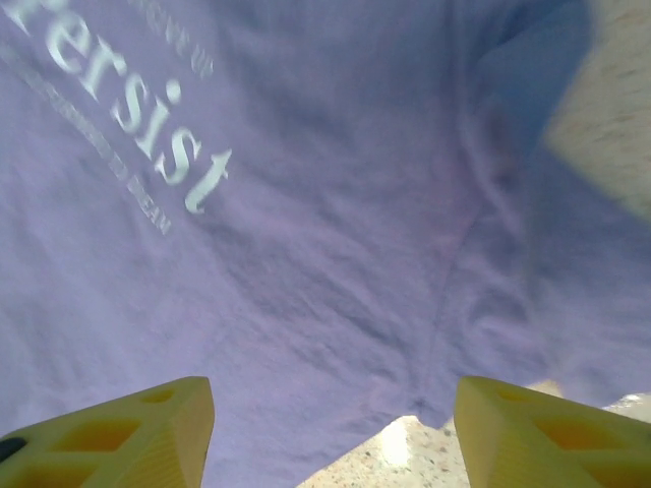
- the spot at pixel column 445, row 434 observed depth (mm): 202
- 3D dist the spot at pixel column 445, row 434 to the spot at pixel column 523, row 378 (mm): 49
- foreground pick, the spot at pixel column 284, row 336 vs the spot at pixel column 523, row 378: spot at pixel column 523, row 378
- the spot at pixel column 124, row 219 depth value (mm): 249
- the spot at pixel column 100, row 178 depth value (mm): 251
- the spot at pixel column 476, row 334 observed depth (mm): 189
